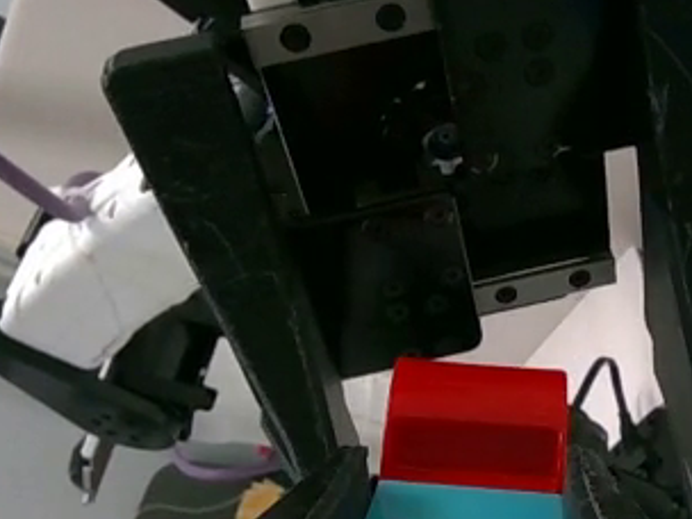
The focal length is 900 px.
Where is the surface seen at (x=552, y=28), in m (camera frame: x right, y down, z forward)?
(0.043, -0.048, 0.186)

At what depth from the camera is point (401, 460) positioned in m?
0.15

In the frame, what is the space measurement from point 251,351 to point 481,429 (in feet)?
0.18

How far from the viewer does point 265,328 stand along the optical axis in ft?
0.60

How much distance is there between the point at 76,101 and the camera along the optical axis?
770 mm

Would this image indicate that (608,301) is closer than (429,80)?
No

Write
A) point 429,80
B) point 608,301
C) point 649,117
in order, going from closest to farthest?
1. point 649,117
2. point 429,80
3. point 608,301

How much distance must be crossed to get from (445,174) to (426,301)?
0.03m

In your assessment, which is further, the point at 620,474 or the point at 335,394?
the point at 620,474

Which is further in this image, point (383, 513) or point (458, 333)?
point (458, 333)

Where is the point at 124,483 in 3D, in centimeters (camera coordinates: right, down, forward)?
(-68.0, 70.0, 286.2)

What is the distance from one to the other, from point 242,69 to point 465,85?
0.05 metres

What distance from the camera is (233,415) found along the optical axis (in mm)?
521

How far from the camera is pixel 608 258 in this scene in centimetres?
22.3

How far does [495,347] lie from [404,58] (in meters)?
0.73

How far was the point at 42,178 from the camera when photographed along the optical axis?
81.6cm

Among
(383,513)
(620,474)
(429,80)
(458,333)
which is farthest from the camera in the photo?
(620,474)

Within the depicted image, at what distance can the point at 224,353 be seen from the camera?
0.53 metres

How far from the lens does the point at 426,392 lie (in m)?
0.16

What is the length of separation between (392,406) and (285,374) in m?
0.03

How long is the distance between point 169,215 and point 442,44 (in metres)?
0.07

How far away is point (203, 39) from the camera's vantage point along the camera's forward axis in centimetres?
17.9

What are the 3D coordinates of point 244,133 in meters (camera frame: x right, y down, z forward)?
(-0.019, -0.024, 0.182)
